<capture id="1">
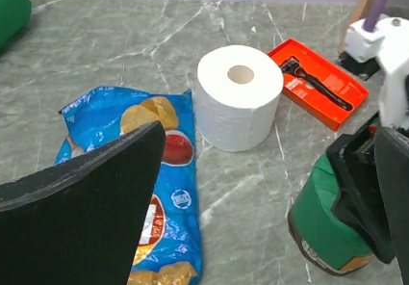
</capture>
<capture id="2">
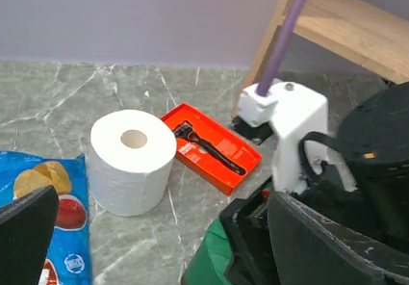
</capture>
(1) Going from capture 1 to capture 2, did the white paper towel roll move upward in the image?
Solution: No.
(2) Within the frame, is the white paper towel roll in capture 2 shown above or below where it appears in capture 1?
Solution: Below.
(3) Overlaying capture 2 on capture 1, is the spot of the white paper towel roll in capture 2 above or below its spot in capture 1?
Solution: Below.
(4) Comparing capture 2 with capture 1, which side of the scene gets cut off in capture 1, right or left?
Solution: Right.
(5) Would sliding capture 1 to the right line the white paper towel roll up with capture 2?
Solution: No.
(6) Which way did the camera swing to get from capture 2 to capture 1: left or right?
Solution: Left.
